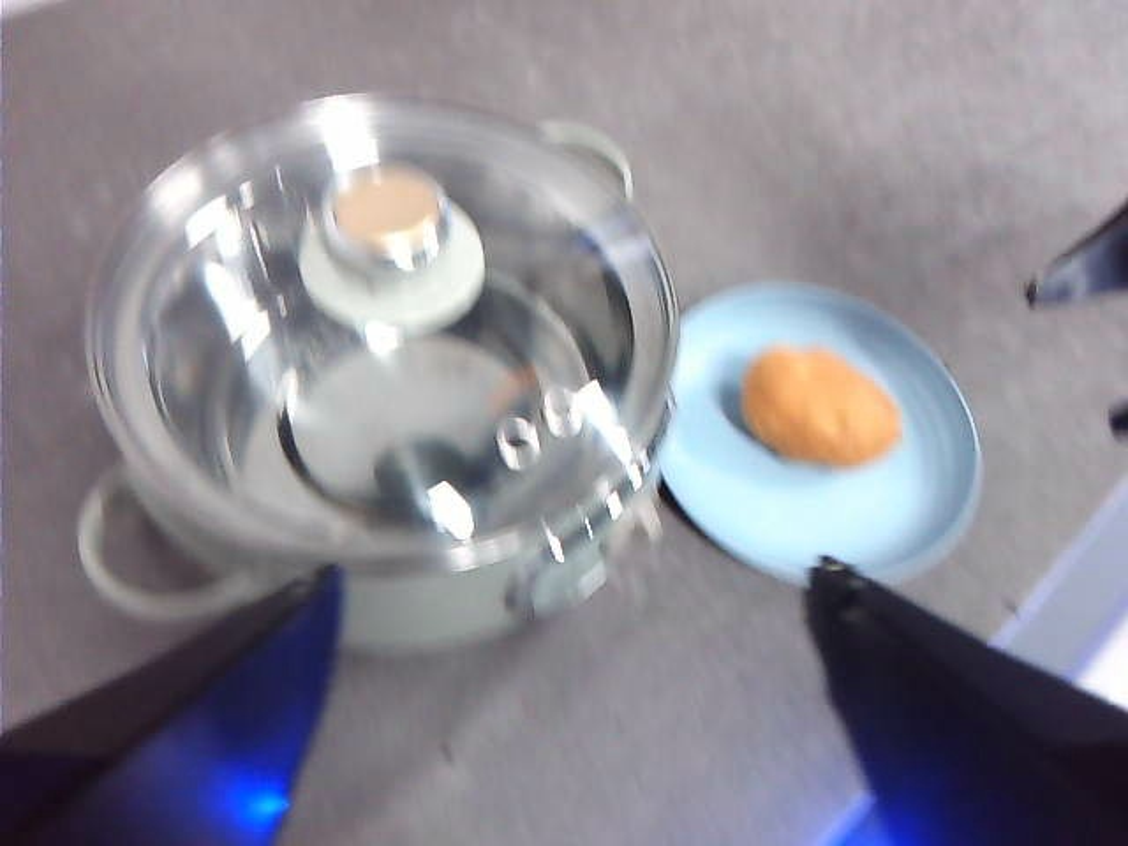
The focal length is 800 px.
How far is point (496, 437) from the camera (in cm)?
37.3
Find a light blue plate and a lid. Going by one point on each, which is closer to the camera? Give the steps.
Light blue plate: pixel (890, 515), depth ≈ 46.8 cm
Lid: pixel (381, 318), depth ≈ 30.7 cm
Compare the depths: 30.7 < 46.8
Closer: lid
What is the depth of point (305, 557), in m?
0.292
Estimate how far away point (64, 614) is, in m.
0.408
